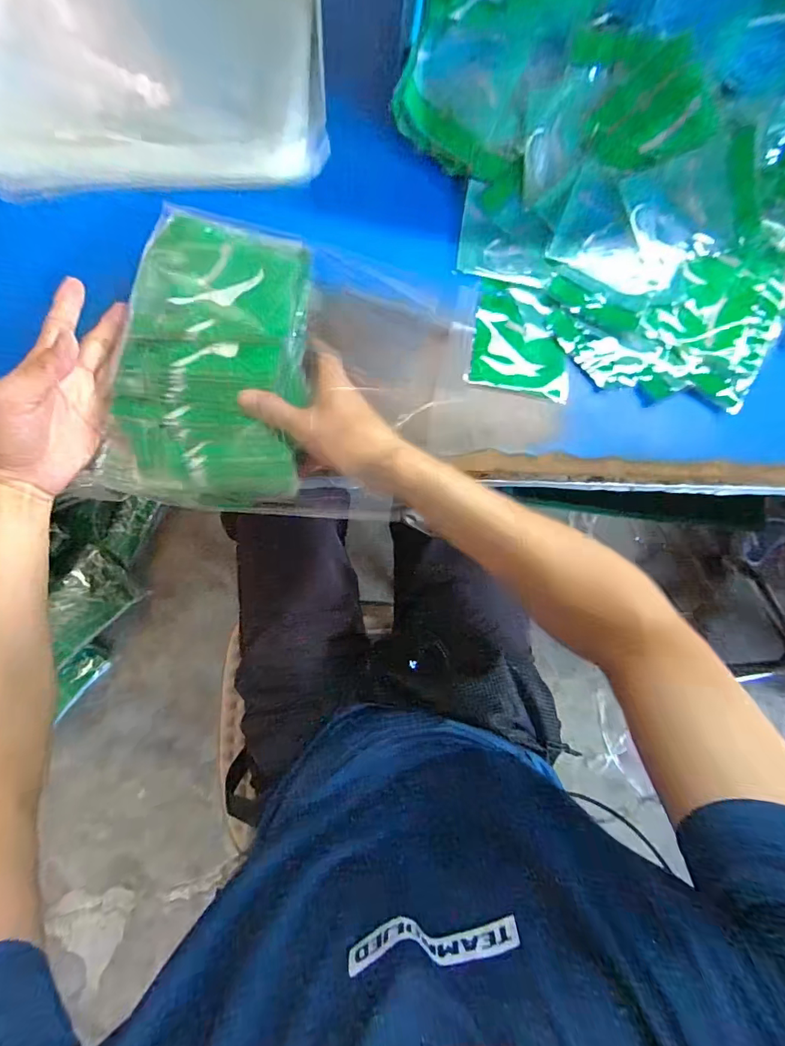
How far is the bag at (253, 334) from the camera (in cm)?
41.3
